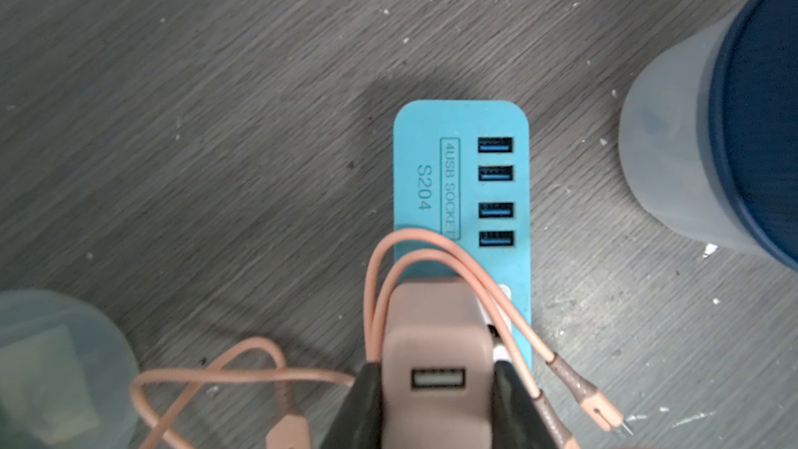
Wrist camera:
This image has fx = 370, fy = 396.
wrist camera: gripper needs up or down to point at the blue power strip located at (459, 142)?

up

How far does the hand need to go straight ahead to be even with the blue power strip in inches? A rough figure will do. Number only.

2

